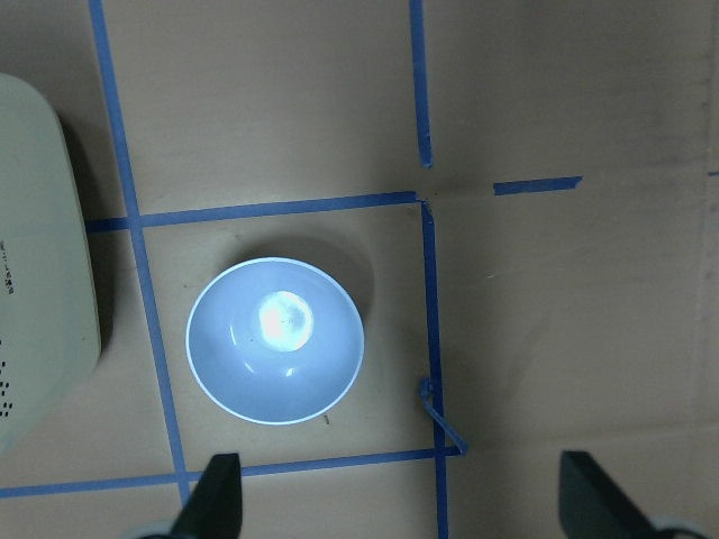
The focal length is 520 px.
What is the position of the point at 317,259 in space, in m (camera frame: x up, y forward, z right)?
(0.010, 0.442, -0.038)

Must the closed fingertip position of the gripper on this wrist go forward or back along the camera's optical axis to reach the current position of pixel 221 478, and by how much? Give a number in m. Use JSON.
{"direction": "back", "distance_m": 0.032}

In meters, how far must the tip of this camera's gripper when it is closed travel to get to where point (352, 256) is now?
0.291

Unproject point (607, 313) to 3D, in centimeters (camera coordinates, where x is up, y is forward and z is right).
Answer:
(-3.7, 46.1, 21.7)

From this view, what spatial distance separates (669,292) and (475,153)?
8.46 inches

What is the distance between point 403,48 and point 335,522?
43.0 centimetres

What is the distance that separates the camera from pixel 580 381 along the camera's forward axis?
0.476 metres

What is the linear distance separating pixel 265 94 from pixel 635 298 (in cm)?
35.9

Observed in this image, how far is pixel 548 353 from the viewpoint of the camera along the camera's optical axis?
0.468 m

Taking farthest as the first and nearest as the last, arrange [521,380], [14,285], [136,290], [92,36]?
[521,380]
[136,290]
[92,36]
[14,285]

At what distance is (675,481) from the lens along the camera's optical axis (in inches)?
19.91

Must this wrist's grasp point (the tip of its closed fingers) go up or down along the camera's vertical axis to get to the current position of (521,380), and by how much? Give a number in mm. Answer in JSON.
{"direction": "down", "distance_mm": 41}

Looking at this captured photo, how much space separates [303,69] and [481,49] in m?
0.139

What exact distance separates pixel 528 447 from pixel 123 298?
15.34 inches

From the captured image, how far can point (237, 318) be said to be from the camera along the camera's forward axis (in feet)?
1.426

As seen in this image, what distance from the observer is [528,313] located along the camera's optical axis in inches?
18.05

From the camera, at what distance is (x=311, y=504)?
49.6 cm

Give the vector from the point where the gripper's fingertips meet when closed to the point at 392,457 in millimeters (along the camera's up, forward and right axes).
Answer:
(-117, 327, 16)

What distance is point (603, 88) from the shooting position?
16.38 inches

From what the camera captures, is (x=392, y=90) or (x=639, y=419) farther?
(x=639, y=419)

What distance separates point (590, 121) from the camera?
42.2 centimetres

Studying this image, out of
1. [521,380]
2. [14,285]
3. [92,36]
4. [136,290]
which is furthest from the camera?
[521,380]

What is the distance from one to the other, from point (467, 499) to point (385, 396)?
135mm

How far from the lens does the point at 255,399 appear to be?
42.8cm

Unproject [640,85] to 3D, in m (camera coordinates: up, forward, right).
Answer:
(0.149, 0.417, 0.223)

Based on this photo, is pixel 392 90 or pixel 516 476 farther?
pixel 516 476
